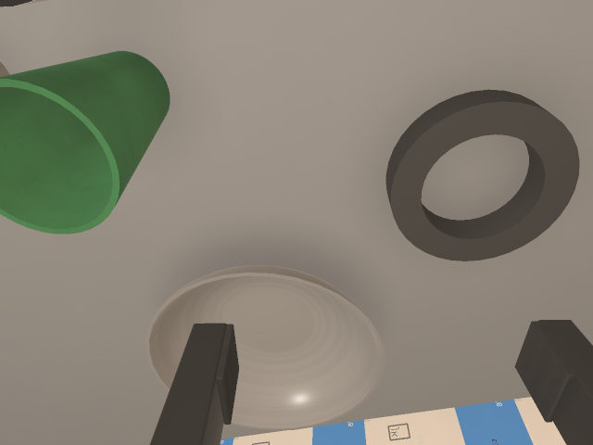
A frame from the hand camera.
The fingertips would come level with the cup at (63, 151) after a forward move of 0.14 m.
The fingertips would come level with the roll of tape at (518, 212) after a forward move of 0.17 m.
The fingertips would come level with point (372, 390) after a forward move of 0.15 m.
